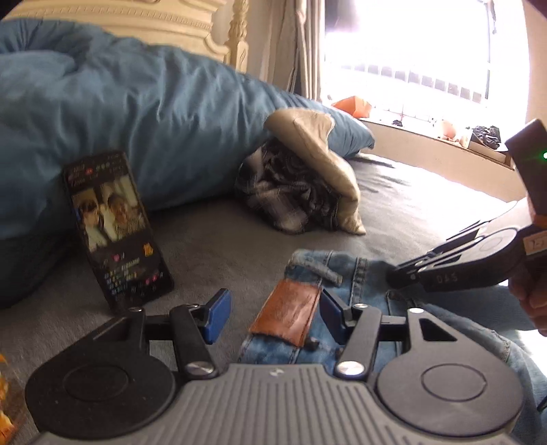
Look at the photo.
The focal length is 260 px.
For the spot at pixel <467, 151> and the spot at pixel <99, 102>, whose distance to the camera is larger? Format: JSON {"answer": "spot at pixel <467, 151>"}
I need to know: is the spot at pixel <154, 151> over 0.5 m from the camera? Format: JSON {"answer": false}
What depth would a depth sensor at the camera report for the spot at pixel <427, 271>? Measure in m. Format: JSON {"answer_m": 0.163}
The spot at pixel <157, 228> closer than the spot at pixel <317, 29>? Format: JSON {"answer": true}
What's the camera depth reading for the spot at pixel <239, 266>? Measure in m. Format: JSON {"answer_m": 0.273}
